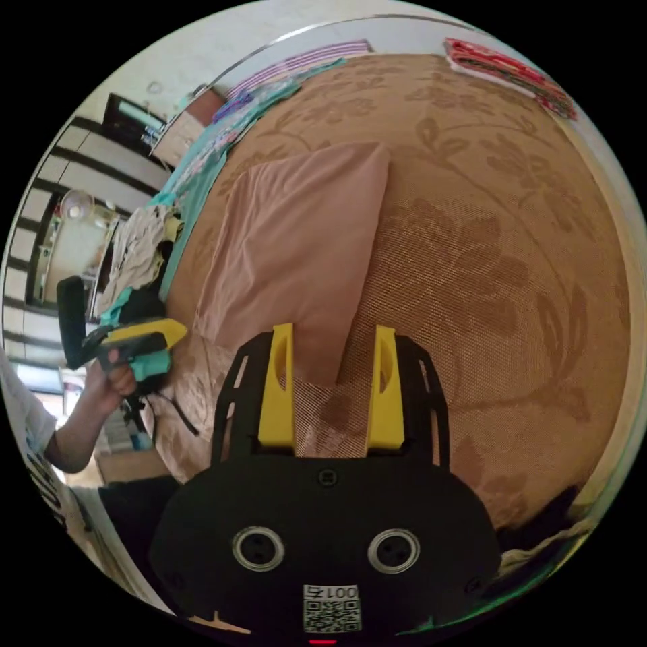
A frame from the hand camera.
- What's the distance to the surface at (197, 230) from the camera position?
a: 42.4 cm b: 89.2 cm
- a: 42.4 cm
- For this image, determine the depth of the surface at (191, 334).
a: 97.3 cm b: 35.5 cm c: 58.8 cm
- b: 35.5 cm
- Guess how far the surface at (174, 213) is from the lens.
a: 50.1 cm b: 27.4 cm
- a: 50.1 cm
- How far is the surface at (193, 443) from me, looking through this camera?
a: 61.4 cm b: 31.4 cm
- b: 31.4 cm
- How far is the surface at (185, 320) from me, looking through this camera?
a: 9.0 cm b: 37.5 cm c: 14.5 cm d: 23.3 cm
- b: 37.5 cm
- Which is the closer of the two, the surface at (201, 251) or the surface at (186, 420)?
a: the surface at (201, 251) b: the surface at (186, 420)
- b: the surface at (186, 420)
